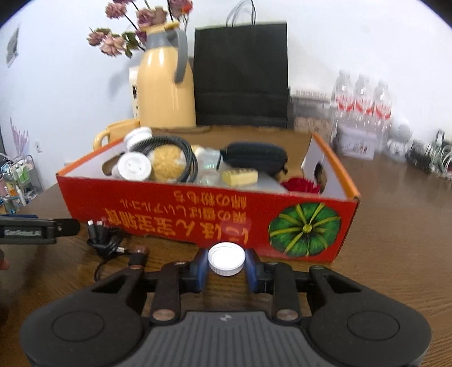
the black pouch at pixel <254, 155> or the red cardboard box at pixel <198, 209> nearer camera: The red cardboard box.
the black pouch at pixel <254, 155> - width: 3 centimeters.
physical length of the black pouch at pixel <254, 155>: 7 centimeters.
